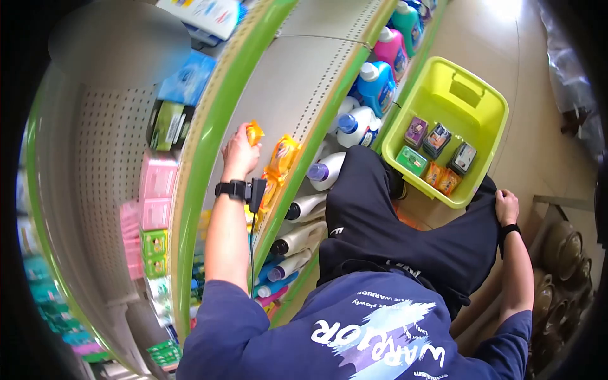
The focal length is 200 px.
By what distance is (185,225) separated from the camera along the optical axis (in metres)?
0.288

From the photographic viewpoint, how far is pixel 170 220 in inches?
12.75

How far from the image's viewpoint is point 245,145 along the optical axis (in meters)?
0.370

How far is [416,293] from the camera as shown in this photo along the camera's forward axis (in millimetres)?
247

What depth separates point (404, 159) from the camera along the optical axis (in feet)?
2.187

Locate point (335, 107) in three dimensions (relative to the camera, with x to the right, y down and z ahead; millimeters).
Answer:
(76, -206, 449)

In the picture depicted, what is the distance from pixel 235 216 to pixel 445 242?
1.390ft

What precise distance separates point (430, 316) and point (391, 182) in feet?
1.469

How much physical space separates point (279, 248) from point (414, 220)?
1.964ft

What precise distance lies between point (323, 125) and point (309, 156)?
87 mm

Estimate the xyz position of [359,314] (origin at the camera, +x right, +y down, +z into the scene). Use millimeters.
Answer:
(69, 158, 203)

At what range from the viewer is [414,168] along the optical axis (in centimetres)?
64.2

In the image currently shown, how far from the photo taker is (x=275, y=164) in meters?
0.491

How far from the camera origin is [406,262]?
13.27 inches

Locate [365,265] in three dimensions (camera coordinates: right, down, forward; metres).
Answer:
(0.126, 0.156, 0.370)

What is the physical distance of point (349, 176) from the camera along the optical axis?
1.559ft
